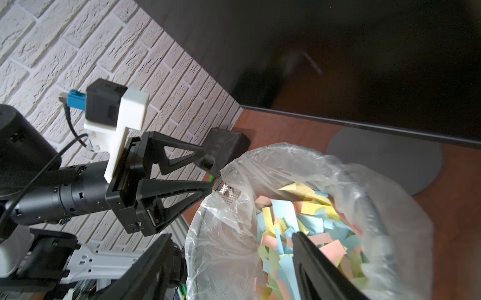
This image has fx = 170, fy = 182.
Could you estimate how far the pink note seen at (321, 239) is from the fingertips of the gripper? Use a full sentence.
Distance from the claw tips to the pink note seen at (321, 239) is estimated at 226 mm.
